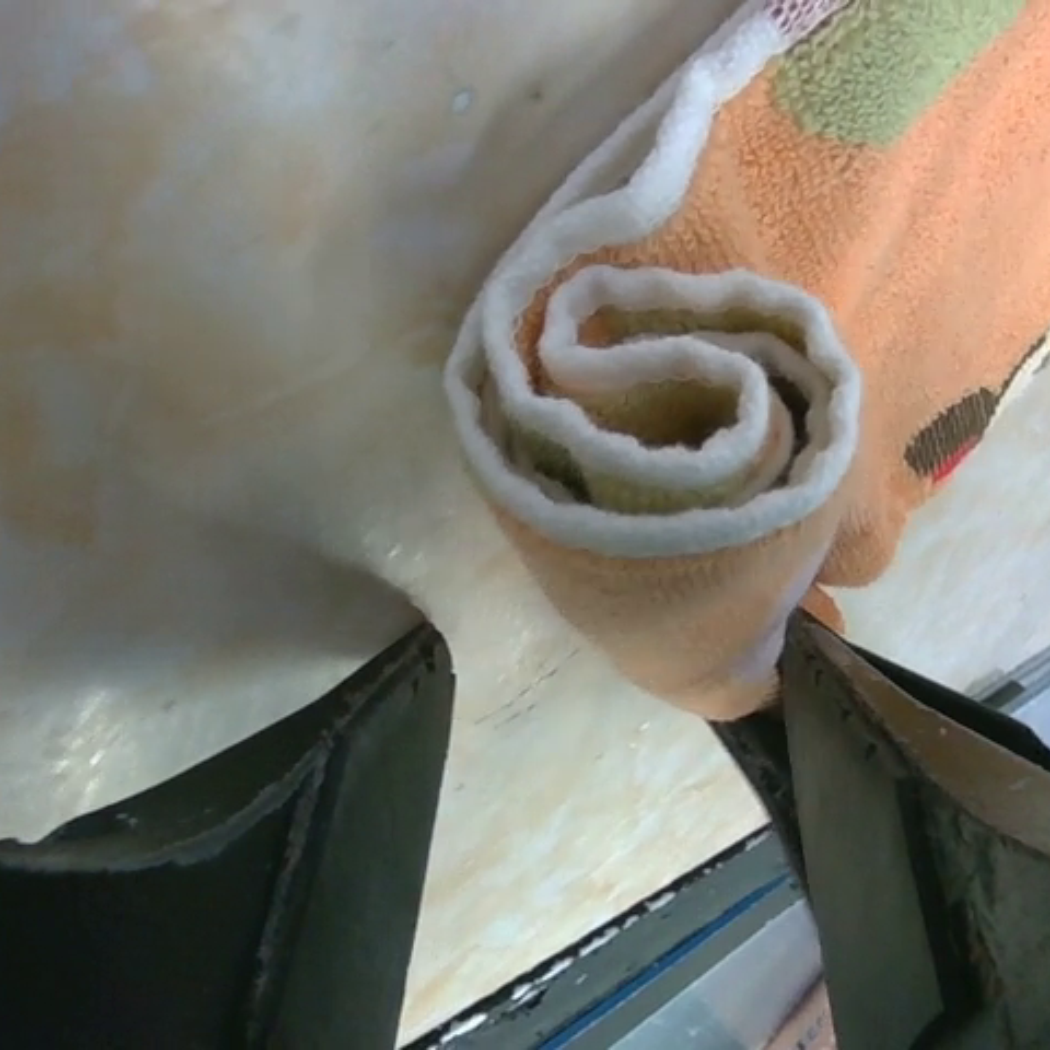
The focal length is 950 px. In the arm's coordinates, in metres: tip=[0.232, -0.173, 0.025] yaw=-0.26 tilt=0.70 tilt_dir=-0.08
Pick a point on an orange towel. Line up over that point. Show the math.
Orange towel: pixel (915, 176)
Where the gripper would land: (538, 577)
Offset right in the picture: about 0.058 m
Offset up in the picture: about 0.060 m
Picture right, in the arm's axes = (cos(yaw), sin(yaw)) = (cos(-0.26), sin(-0.26)) = (0.966, -0.257)
Picture up, in the arm's axes = (-sin(yaw), cos(yaw)) = (0.257, 0.966)
Move = offset right * picture right + offset up * picture up = 0.058 * (0.966, -0.257) + 0.060 * (0.257, 0.966) = (0.071, 0.043) m
Goal = tip + move = (0.232, -0.173) + (0.071, 0.043) = (0.303, -0.130) m
Distance to move = sqrt(0.071^2 + 0.043^2) = 0.083 m
Lined up already (within 0.02 m)? 0.083 >= 0.02, so no
